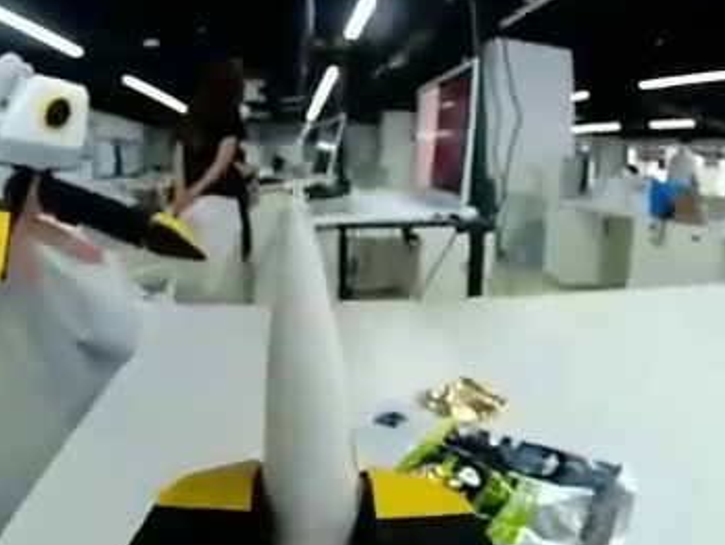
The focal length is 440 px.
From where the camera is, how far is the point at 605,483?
0.780 feet

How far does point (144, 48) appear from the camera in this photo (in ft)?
13.919

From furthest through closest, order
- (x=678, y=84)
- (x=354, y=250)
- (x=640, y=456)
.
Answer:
(x=678, y=84) > (x=354, y=250) > (x=640, y=456)

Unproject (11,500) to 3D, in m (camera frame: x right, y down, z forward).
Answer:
(-0.237, 0.162, 0.200)

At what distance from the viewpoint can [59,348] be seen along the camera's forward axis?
12.66 inches

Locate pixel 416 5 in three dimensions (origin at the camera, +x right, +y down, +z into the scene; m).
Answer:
(0.101, -0.446, 0.639)

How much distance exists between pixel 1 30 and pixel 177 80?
232.1 cm

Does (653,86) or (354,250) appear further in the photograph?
(653,86)

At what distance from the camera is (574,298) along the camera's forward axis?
0.690 meters

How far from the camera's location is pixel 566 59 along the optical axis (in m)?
4.130

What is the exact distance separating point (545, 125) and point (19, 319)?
15.635 feet

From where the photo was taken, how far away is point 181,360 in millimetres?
429

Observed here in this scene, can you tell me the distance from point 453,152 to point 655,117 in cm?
535.8

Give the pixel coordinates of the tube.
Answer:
(308, 348)

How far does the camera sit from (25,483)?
8.68 inches

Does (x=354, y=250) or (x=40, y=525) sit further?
(x=354, y=250)

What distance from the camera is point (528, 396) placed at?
37.7cm

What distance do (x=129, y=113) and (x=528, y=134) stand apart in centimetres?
464.1
